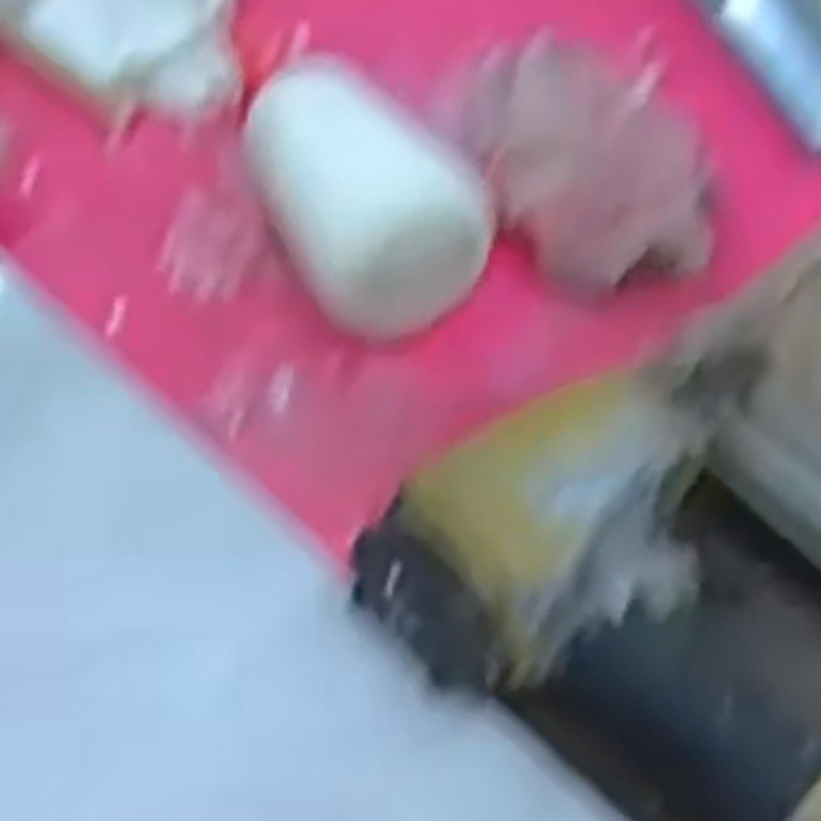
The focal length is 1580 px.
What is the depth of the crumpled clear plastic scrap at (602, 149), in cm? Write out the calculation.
Endpoints: (579, 44), (581, 294)
Real size ≈ 9.2 cm
Size in the image = √((581 − 579)² + (294 − 44)²) = 250 px
Depth = focal length × real size ÷ size in the image = 1580 × 9.2 ÷ 250 = 58.1 cm
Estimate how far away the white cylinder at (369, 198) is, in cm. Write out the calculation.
Endpoints: (282, 69), (447, 315)
Real size ≈ 10.5 cm
Size in the image = √((447 − 282)² + (315 − 69)²) = 296 px
Depth = focal length × real size ÷ size in the image = 1580 × 10.5 ÷ 296 = 56.0 cm
